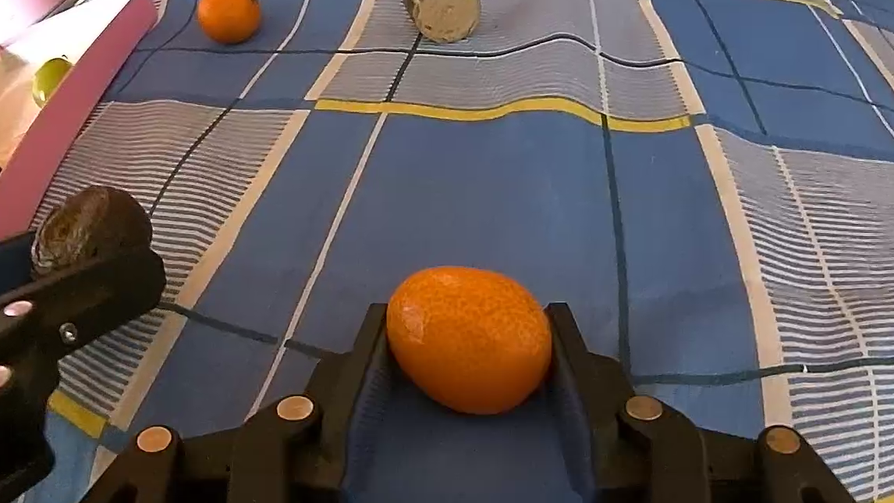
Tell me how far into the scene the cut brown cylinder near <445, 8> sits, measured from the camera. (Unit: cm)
22.1 centimetres

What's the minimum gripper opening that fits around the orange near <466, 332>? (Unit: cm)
3.7 centimetres

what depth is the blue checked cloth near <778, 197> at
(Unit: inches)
6.0 inches

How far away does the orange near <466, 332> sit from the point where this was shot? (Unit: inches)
3.8 inches

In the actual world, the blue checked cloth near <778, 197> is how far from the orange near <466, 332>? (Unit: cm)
13.2 centimetres

